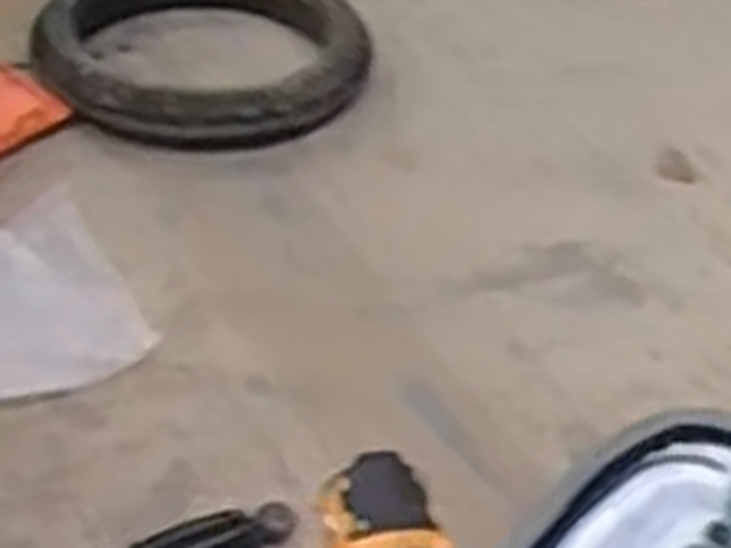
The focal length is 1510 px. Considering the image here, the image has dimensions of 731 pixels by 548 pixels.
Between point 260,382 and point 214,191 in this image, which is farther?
point 214,191

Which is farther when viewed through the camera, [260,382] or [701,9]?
[701,9]

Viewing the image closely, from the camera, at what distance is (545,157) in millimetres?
1529

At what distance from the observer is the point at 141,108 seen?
4.755 ft

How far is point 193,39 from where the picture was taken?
1.71m

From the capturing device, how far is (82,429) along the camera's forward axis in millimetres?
1162

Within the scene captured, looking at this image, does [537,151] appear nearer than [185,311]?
No

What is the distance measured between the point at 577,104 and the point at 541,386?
0.46m

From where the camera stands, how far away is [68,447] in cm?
114.7

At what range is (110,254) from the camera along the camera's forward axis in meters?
1.33

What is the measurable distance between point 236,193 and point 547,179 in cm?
31.2

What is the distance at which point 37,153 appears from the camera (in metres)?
1.42

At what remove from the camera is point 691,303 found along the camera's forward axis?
1.37 meters

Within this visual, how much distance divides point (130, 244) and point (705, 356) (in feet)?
1.69

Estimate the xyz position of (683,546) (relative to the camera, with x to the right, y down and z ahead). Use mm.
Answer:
(231, 198, 1111)

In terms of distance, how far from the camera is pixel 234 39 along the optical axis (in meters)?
1.74

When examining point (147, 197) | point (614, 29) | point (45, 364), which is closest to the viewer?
point (45, 364)

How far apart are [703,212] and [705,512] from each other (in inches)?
17.03

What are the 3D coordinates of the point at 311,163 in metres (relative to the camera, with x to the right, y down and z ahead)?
(-0.053, -0.109, 1.477)

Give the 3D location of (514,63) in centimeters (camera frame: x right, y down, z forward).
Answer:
(16.9, -23.9, 170.0)

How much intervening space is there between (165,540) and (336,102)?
0.62 metres

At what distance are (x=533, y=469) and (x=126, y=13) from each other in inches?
29.46

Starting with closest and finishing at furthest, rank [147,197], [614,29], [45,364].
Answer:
[45,364] → [147,197] → [614,29]
